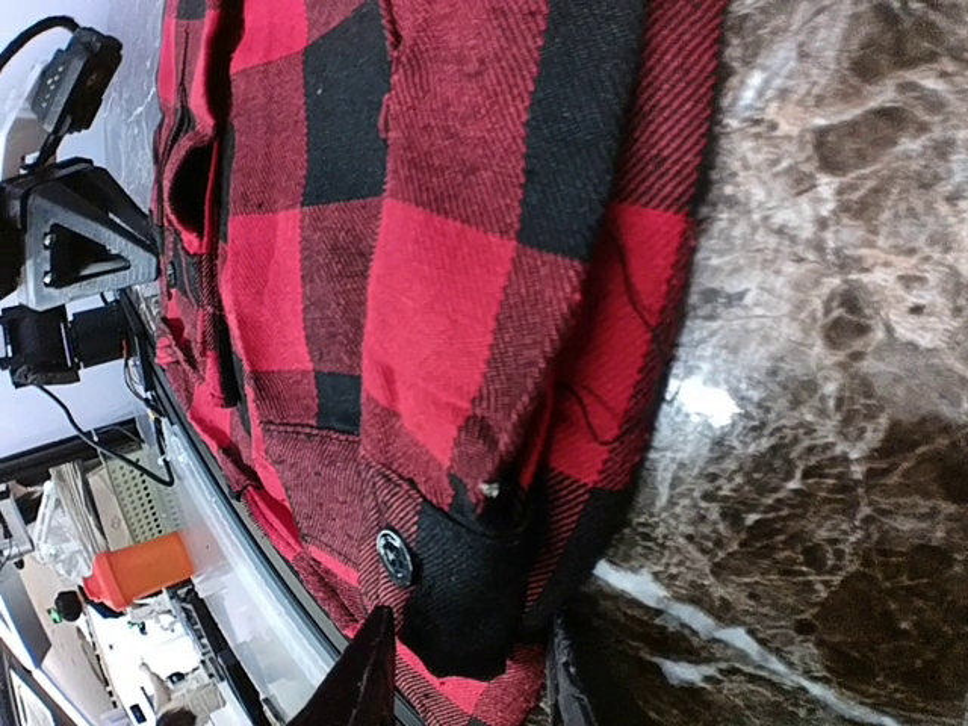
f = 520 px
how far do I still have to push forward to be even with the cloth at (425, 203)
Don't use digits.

One centimetre.

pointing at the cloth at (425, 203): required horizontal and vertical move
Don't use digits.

One centimetre to the left / eight centimetres up.

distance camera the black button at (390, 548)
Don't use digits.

Nine centimetres.

